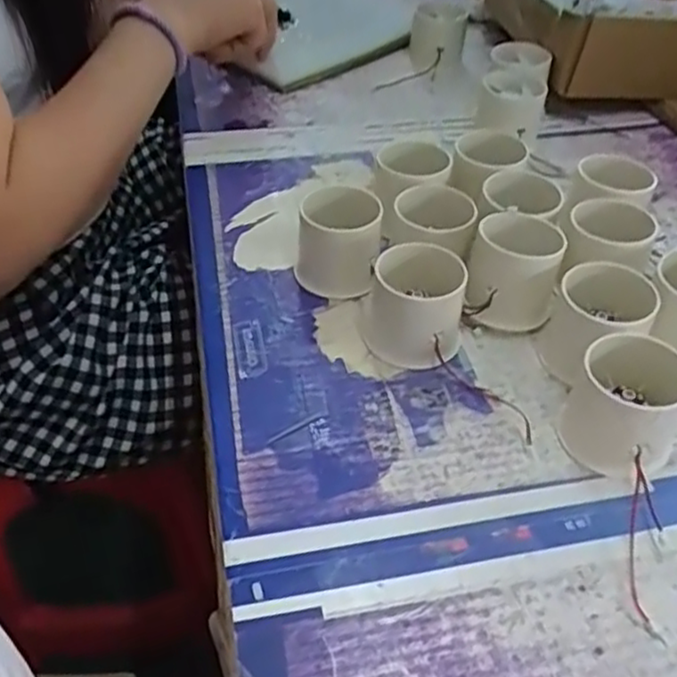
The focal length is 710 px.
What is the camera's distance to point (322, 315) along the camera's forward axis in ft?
1.430

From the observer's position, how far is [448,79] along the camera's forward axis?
684 millimetres

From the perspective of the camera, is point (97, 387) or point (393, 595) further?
point (97, 387)

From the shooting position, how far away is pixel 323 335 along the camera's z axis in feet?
1.388

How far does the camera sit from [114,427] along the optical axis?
59.0cm

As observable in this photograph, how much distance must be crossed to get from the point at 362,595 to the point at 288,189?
32.5 cm

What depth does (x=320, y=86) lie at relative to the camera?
25.88 inches

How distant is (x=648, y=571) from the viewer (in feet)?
1.050

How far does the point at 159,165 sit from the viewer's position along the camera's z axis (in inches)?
28.71

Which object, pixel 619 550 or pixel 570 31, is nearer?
pixel 619 550

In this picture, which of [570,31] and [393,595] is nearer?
[393,595]

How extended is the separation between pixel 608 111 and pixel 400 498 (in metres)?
0.449

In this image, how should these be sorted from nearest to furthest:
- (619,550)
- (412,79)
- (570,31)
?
(619,550)
(570,31)
(412,79)

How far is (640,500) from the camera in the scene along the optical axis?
0.343m

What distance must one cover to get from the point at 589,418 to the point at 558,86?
0.360 metres

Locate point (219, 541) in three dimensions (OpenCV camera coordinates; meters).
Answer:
(-0.054, 0.092, 0.326)

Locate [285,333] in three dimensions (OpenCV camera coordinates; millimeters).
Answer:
(-32, -3, 426)

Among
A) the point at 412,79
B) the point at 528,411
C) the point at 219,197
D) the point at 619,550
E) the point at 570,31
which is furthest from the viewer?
the point at 412,79

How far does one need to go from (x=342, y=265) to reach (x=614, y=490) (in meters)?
0.200

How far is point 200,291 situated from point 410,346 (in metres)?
0.143

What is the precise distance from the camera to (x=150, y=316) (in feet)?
1.952

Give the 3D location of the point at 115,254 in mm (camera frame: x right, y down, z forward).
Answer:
(-193, -73, 618)

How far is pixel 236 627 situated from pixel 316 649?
0.035m
